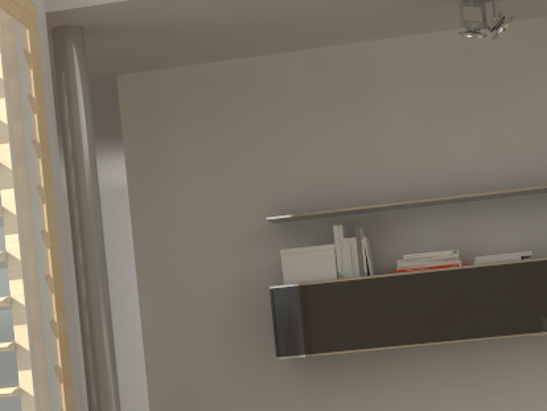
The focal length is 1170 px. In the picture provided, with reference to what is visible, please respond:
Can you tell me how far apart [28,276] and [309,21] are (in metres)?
1.70

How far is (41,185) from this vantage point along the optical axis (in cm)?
404

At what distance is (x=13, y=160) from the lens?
3802 millimetres

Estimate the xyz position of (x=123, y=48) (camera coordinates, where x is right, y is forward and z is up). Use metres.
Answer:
(-0.62, 4.94, 0.65)

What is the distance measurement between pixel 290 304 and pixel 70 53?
1.35m

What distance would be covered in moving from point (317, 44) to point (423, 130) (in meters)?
0.60

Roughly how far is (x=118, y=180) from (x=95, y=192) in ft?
14.2

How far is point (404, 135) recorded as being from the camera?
5.20 metres

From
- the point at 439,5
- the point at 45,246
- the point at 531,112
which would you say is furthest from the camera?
the point at 531,112

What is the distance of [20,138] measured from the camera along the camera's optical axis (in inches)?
153

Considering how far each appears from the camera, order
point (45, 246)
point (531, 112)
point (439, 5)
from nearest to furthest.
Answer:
point (45, 246), point (439, 5), point (531, 112)

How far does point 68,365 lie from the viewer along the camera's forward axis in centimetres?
406

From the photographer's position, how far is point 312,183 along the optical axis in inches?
206

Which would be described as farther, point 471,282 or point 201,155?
point 201,155

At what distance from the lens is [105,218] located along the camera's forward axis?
9.30 meters

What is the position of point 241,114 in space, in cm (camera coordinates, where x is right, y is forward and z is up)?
(-15, 531, 40)

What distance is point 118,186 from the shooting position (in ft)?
29.9

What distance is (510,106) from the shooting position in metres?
5.14

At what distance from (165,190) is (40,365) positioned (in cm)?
167

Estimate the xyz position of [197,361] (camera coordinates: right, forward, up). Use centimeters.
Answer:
(-34, 524, -70)

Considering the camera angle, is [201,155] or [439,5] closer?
[439,5]

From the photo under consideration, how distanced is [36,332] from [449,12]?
2218mm
